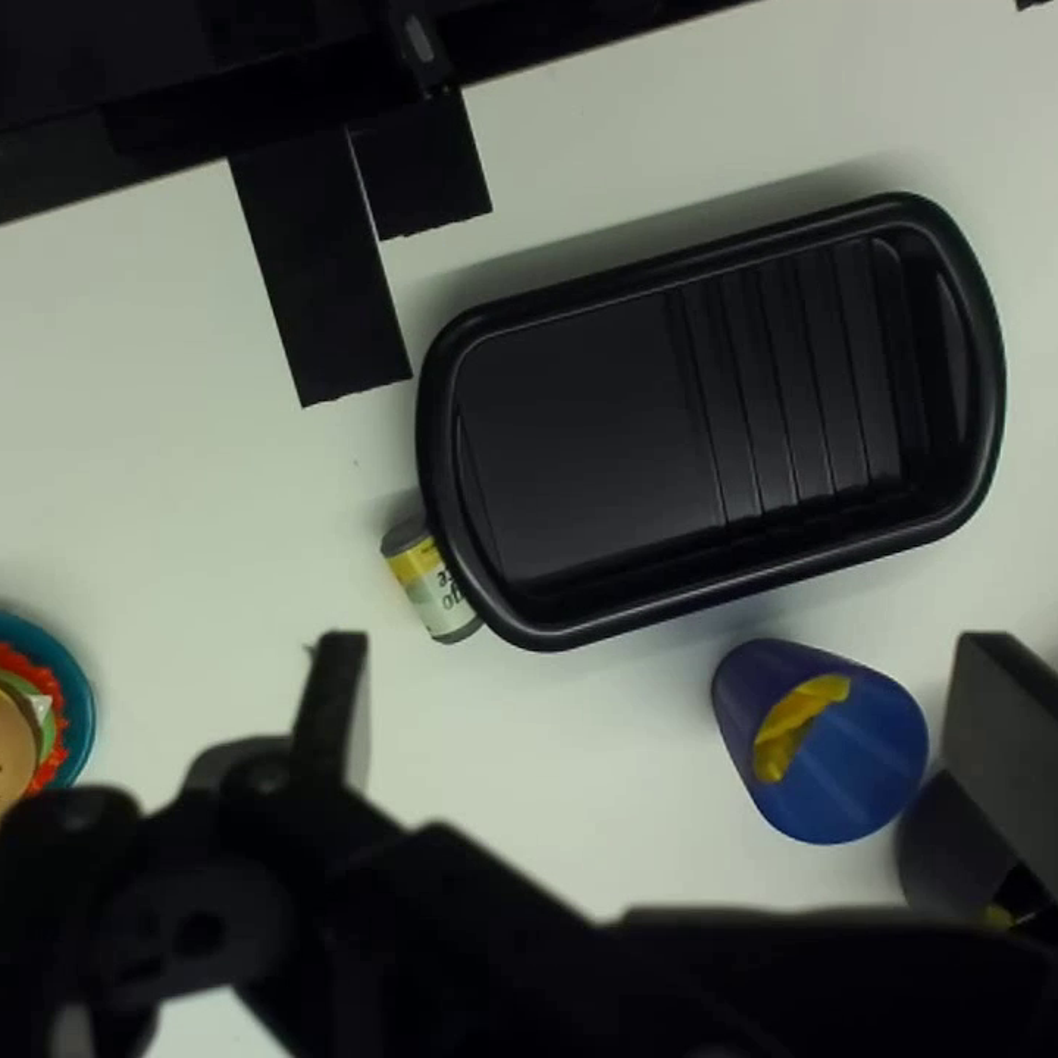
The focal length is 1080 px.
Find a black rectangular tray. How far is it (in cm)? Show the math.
Location: (589, 440)
Endpoints: (423, 505), (1001, 345)
Size in pixels = sqrt((1001 - 423)^2 + (505 - 345)^2) = 600 px
True size: about 25.1 cm
Depth = focal length * true size / size in pixels = 1080 * 25.1 / 600 = 45.2 cm
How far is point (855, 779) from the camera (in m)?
0.44
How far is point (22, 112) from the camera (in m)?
0.48
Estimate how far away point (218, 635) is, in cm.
49.2
